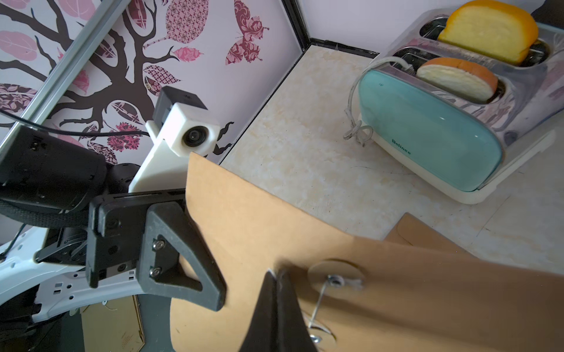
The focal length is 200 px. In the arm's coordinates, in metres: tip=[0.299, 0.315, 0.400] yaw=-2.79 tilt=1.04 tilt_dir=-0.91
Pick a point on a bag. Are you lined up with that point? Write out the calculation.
Bag: at (259, 219)
Going straight down, the gripper lands at: (363, 285)
Offset right in the image ~ -0.004 m
Offset up in the image ~ 0.026 m
Image right, in the arm's axes = (cos(yaw), sin(yaw)) = (cos(-2.79), sin(-2.79)) = (-0.939, -0.344)
Image up, in the arm's axes = (-sin(yaw), cos(yaw)) = (0.344, -0.939)
Move = offset right * image right + offset up * image up = -0.004 * (-0.939, -0.344) + 0.026 * (0.344, -0.939) = (0.013, -0.023) m
Target = tip + move = (0.299, 0.315) + (0.013, -0.023) = (0.312, 0.292) m
Length of the move = sqrt(0.013**2 + (-0.023)**2) = 0.026 m
Lined up (within 0.02 m)? 0.026 >= 0.02, so no
